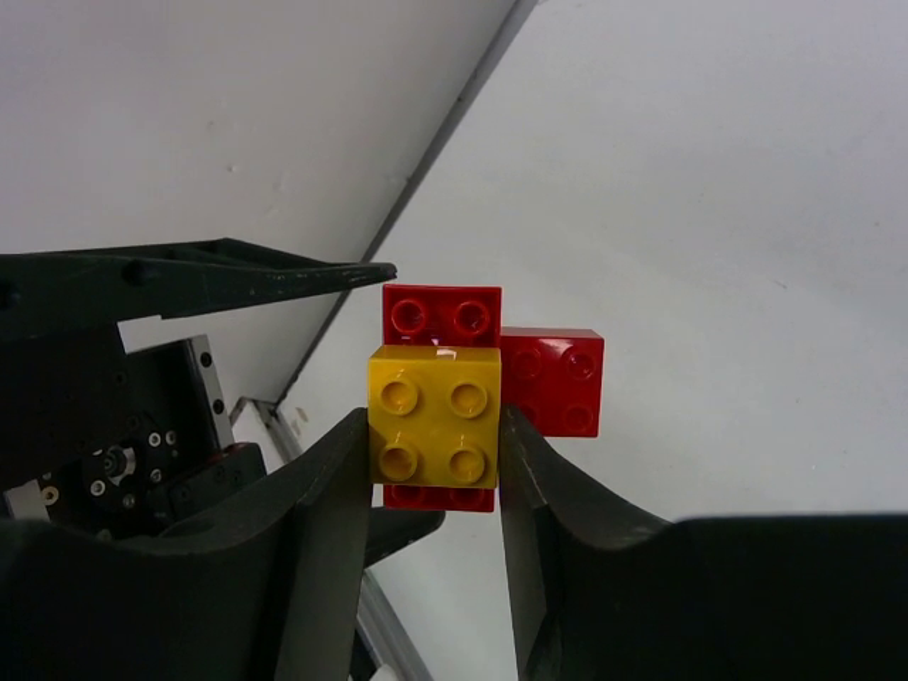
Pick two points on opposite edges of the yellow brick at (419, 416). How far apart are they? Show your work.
Actual span ≈ 3.1 cm
Opposite edges: (369, 415), (498, 418)
Span in pixels = √((498 − 369)² + (418 − 415)²) = 129 px
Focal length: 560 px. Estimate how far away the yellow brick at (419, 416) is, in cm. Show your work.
Depth = focal length × actual span / span in pixels = 560 × 3.1 / 129 = 13.5 cm
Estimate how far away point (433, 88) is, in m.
0.701
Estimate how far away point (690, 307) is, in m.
0.417
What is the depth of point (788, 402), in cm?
36.2
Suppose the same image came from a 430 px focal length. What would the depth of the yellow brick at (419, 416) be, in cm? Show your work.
Depth = focal length × actual span / span in pixels = 430 × 3.1 / 129 = 10.3 cm
